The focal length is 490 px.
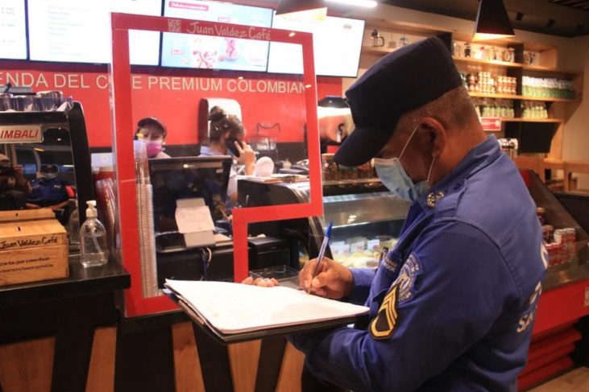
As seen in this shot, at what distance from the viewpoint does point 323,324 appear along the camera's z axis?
1026 mm

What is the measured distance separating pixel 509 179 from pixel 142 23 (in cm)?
132

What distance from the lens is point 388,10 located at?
22.0ft

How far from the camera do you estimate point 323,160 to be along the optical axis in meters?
2.81

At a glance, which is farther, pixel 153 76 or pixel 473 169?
pixel 153 76

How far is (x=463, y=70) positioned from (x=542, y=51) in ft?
7.55

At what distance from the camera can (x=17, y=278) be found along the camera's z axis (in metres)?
1.38

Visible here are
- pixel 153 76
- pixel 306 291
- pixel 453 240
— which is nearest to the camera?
pixel 453 240

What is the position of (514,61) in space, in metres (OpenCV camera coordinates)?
(3.56, -2.18, 8.02)

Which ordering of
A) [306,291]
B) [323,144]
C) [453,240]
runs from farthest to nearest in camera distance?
[323,144] → [306,291] → [453,240]

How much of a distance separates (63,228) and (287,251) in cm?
96

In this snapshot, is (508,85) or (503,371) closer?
(503,371)

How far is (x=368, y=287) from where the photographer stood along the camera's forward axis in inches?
54.4

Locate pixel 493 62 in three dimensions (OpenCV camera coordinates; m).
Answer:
(2.99, -2.01, 7.46)

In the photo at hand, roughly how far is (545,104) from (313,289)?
894cm

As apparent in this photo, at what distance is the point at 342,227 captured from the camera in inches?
110

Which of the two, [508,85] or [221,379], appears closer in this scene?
[221,379]

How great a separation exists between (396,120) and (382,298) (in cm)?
39

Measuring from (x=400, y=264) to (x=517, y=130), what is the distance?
8172 mm

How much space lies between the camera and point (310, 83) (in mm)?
2036

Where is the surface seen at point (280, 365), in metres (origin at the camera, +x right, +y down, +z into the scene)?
(-0.06, 0.73, 2.14)

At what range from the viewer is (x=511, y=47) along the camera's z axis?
26.5 feet

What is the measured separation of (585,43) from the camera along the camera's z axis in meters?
8.93
